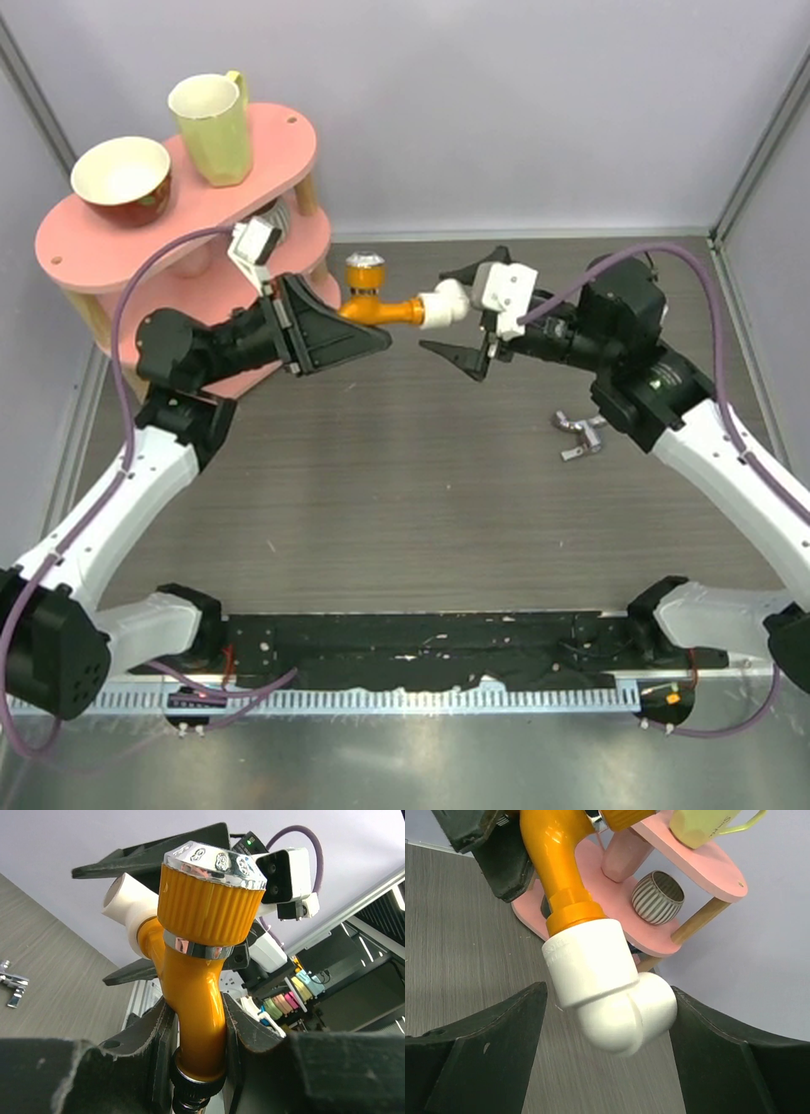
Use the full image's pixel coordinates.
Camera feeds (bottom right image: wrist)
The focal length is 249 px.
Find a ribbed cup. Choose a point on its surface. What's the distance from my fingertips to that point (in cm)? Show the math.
Where the fingertips would meet: pixel (603, 992), depth ≈ 14.9 cm
Ribbed cup: pixel (657, 889), depth ≈ 45.5 cm
Ahead = object depth − fingertip depth = 45.5 − 14.9 = 30.6 cm
Right of the fingertips ≈ 9.2 cm
Down from the fingertips ≈ -15.1 cm
Distance = √(ahead² + right² + down²) = √(30.6² + 9.2² + (-15.1)²) = 35.3 cm
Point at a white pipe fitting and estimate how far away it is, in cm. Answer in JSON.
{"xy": [608, 987], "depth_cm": 9.5}
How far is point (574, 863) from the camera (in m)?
0.114
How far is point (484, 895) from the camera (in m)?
0.586
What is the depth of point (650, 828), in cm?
35.1
